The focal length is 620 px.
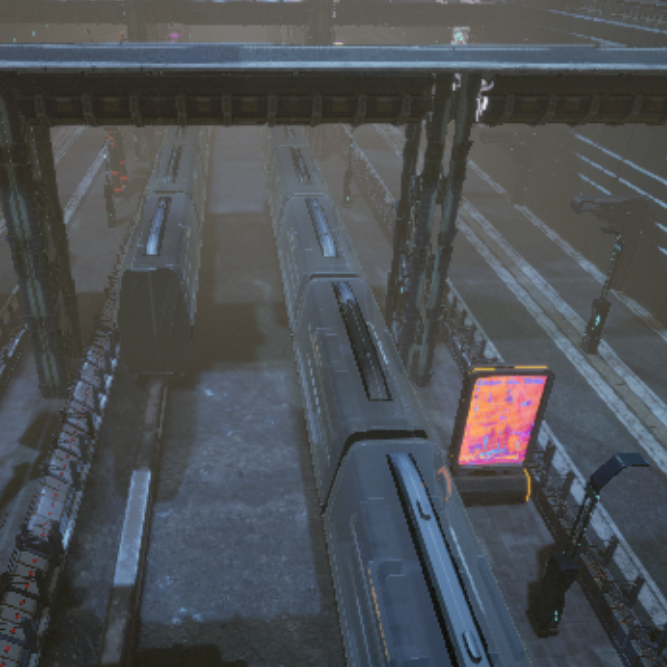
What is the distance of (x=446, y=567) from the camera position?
11.6 meters

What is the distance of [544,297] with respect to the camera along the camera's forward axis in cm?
3179

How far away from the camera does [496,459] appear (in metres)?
19.7

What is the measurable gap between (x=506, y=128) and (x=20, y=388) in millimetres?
37044

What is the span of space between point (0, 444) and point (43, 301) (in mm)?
5091

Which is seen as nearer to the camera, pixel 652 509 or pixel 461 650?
pixel 461 650

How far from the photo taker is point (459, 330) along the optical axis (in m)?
26.8

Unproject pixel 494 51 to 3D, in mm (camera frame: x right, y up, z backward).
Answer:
(5195, 9300, -20292)

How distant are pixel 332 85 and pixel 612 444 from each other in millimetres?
15582

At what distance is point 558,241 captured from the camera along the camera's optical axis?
1494 inches

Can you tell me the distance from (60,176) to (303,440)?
32.0 m

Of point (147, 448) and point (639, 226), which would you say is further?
point (639, 226)

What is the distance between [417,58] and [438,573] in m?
14.3

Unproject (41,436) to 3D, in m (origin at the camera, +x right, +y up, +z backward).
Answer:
(-10.22, -3.56, -20.84)

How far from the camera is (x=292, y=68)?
1623cm

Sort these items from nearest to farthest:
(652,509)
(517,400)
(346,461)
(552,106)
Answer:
(346,461)
(552,106)
(652,509)
(517,400)

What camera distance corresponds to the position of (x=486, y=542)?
18807 mm

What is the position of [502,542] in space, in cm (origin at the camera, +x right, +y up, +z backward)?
(477, -599, -1885)

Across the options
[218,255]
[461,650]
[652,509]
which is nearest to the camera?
[461,650]

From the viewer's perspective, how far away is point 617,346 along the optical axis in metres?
28.5

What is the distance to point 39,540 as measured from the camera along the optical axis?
16.6 metres

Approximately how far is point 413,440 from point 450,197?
918 centimetres

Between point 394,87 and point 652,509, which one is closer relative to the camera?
point 394,87
